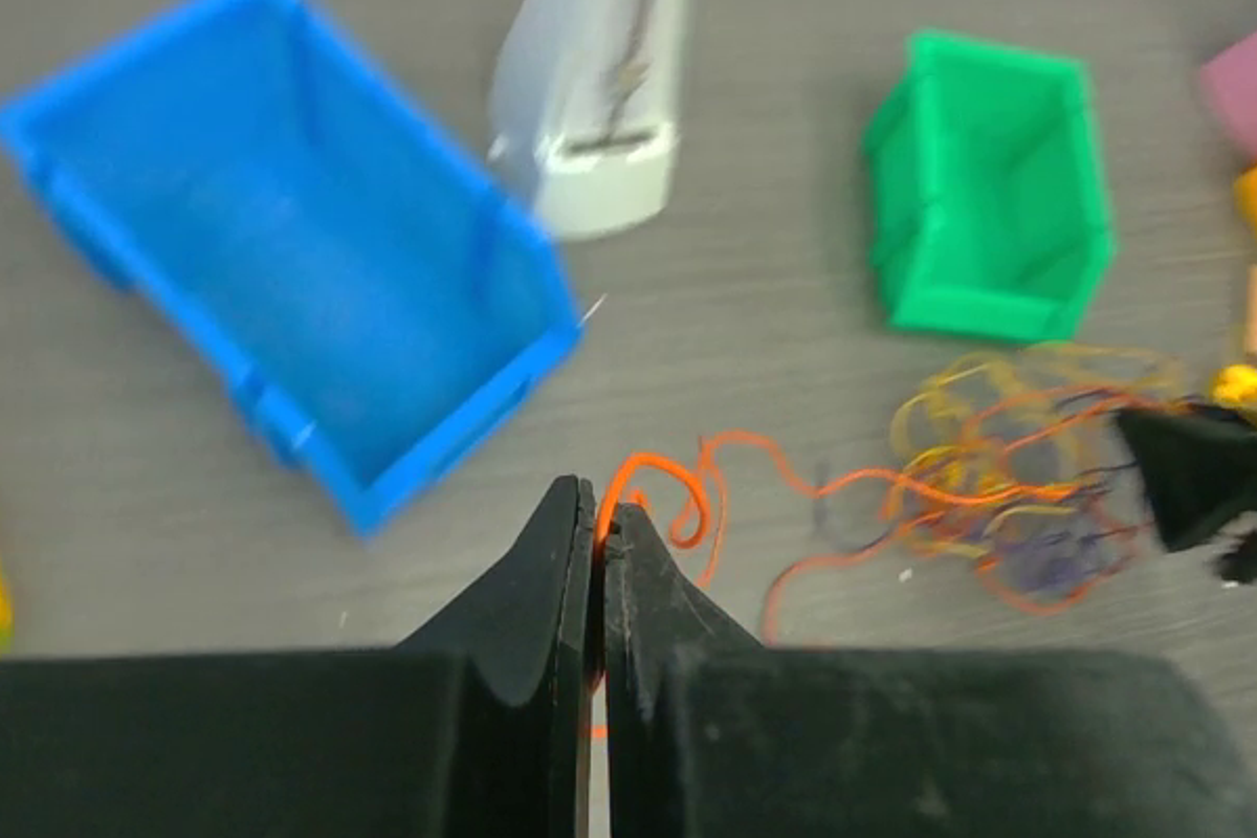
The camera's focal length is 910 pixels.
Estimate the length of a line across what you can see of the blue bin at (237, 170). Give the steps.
Real size ≈ 15.2 cm
Opposite edges: (180, 332), (414, 104)
Size in pixels = √((414 − 180)² + (332 − 104)²) = 327 px
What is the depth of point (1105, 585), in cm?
55.7
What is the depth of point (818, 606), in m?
0.513
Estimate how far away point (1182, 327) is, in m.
0.637
